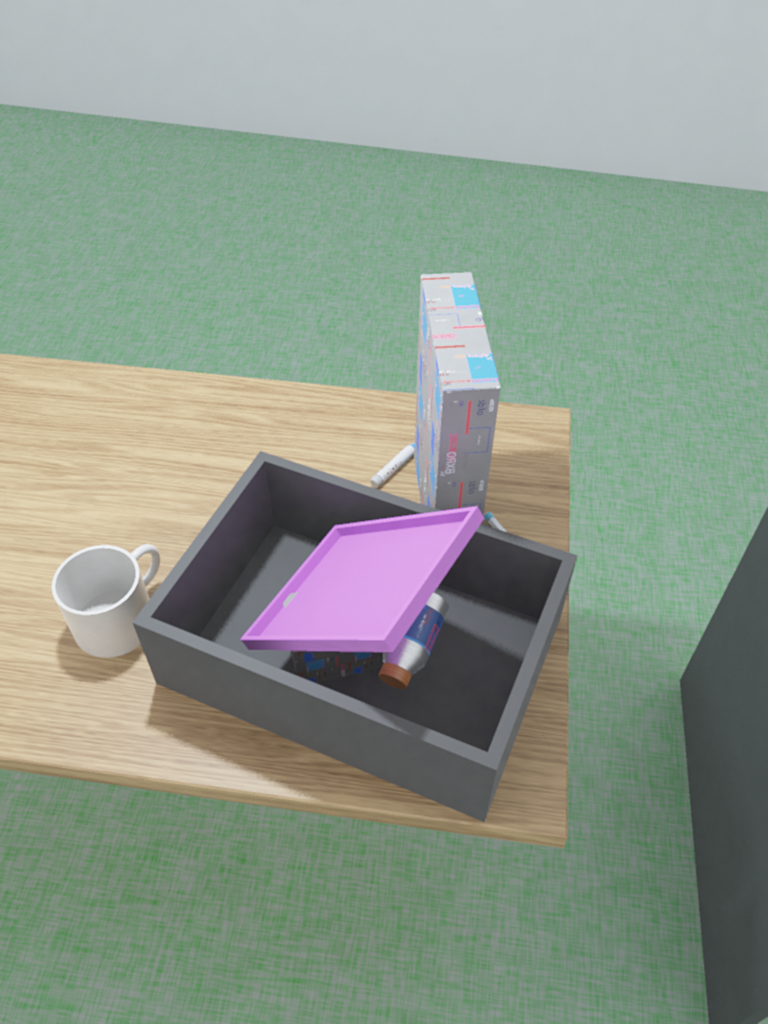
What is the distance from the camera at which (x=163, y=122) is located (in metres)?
3.278

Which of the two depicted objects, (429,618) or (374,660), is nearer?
(429,618)

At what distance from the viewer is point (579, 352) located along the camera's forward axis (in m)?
2.420

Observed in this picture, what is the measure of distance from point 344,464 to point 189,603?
0.321m

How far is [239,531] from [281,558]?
8.0 cm

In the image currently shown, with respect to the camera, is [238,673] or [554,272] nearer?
[238,673]

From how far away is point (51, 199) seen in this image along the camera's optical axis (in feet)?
9.606

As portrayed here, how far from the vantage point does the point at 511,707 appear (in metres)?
0.814

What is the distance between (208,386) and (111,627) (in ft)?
1.489

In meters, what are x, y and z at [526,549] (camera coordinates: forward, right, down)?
(0.937, 0.151, 0.040)

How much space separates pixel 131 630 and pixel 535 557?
1.466 ft

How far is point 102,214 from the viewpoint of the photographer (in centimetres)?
286.9

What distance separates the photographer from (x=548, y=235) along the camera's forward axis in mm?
2793

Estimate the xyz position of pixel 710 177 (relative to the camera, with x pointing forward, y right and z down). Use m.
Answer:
(2.974, 1.098, -1.125)

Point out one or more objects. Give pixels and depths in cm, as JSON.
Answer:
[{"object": "bottle", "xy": [414, 644], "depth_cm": 86.9}, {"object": "tray", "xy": [364, 584], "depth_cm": 88.6}]

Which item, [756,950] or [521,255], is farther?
[521,255]

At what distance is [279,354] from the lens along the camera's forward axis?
7.916 feet

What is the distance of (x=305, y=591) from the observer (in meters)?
0.945
